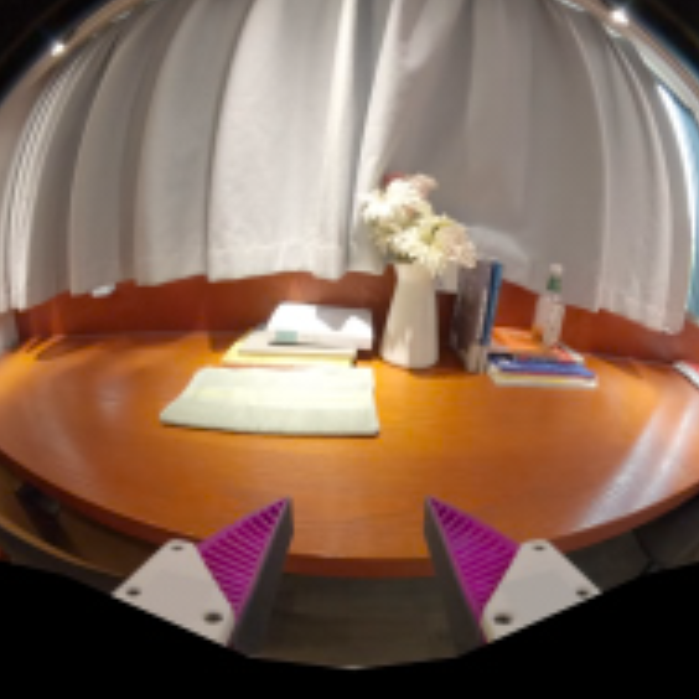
the point at column 410, row 329 distance to camera	60.9 cm
the point at column 630, row 388 distance to camera	58.2 cm
the point at column 496, row 265 distance to camera	52.8 cm
the point at column 165, row 593 distance to camera	5.9 cm
the point at column 611, row 295 distance to camera	67.6 cm
the point at column 347, row 172 distance to camera	53.6 cm
